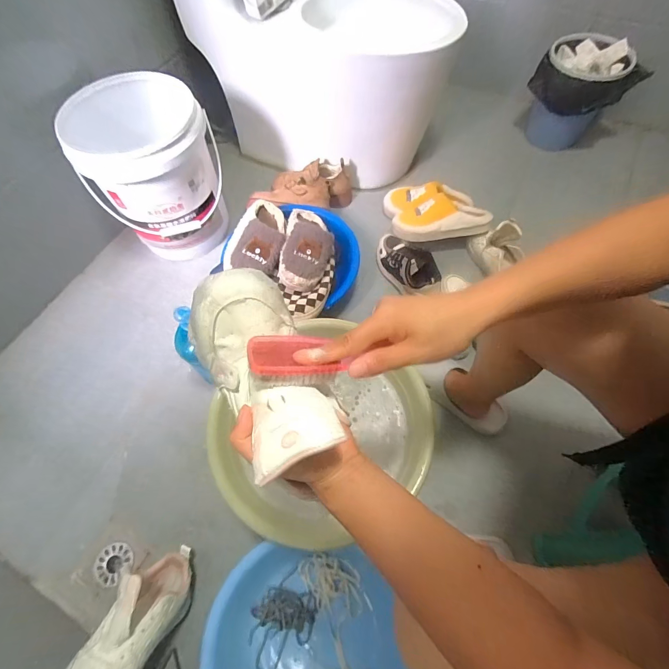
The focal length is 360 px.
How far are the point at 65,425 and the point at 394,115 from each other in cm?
107.2

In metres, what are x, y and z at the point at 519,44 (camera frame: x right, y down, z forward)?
(0.612, -0.957, 1.176)

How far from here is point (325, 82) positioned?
94.8 centimetres

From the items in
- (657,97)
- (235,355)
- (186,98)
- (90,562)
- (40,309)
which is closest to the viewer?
(235,355)

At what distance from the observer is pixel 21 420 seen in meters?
0.794

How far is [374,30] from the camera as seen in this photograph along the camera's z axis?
0.855 m

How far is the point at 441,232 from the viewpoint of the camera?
90.4 centimetres

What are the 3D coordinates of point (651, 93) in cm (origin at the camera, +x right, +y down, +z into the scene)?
(92.2, -70.0, 104.3)

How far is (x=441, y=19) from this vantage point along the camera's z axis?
809mm

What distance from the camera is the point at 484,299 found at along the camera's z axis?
0.299 metres

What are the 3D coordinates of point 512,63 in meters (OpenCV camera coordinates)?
(0.599, -0.911, 1.197)

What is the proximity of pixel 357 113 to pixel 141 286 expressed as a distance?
0.709 meters

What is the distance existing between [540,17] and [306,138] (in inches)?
33.80

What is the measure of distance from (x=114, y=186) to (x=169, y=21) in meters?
0.463

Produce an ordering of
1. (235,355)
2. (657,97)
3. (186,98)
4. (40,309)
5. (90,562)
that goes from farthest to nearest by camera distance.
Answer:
(657,97)
(40,309)
(186,98)
(90,562)
(235,355)

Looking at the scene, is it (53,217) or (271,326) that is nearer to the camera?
(271,326)

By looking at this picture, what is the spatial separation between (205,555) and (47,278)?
75.5cm

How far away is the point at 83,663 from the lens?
475mm

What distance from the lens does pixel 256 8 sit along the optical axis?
30.93 inches

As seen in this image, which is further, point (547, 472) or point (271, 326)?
point (547, 472)

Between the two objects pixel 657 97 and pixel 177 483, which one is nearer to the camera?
pixel 177 483

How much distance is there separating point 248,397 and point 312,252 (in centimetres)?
53.1

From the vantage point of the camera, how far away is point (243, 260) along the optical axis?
788 mm
